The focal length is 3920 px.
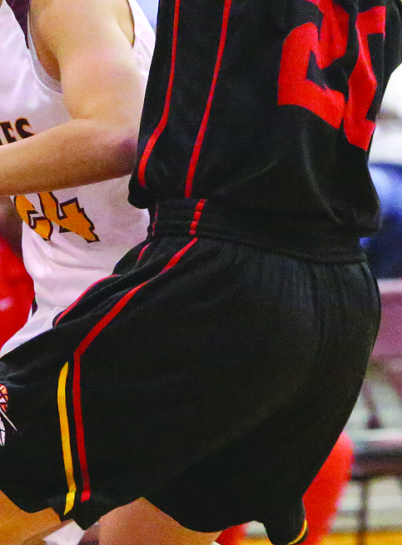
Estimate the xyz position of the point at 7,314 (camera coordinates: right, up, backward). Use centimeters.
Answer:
(-58, -13, -1183)

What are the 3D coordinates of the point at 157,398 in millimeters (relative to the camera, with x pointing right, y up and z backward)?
(-58, -170, -5293)

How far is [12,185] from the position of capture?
5.61 metres

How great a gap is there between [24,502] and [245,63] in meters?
0.68

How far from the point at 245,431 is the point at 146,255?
0.93 ft

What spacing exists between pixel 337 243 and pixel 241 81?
0.34 m

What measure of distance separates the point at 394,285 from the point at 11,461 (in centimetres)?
1112

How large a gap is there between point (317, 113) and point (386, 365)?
11323 mm

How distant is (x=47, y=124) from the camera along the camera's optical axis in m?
6.13

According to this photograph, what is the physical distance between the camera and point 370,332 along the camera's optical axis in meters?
5.66

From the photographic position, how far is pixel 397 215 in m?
16.6

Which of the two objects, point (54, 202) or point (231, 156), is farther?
point (54, 202)

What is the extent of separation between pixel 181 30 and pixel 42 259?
1.25m

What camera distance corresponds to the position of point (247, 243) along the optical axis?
5348mm

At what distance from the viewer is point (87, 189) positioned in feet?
20.7

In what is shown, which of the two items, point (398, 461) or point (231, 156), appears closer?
point (231, 156)

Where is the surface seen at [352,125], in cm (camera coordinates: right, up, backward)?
(21, 21, -553)

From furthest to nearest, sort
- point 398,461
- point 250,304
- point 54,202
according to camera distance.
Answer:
1. point 398,461
2. point 54,202
3. point 250,304

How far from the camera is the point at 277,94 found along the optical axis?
17.5 ft

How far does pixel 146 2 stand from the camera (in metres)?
16.5

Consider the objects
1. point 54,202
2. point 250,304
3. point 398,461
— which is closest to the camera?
point 250,304

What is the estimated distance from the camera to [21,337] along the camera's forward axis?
21.5 feet

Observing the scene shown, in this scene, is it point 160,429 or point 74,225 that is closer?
point 160,429
